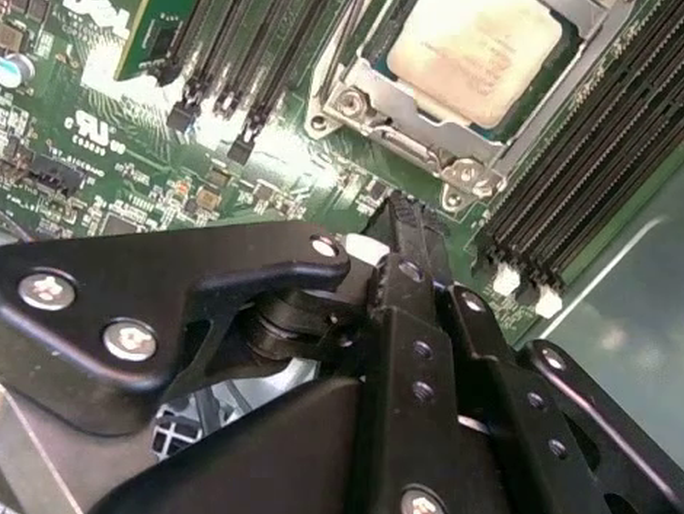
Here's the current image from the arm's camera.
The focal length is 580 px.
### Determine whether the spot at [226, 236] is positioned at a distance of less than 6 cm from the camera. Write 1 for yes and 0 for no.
0

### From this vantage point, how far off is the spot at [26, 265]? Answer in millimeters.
73 mm or so.

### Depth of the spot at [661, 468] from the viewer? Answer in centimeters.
Approximately 9.6 cm.

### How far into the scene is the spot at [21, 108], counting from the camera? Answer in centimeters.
19.3 cm or so.

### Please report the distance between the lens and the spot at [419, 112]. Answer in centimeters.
That's 18.5 cm.

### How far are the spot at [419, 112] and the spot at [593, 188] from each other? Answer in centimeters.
Around 7.0 cm, point to point.

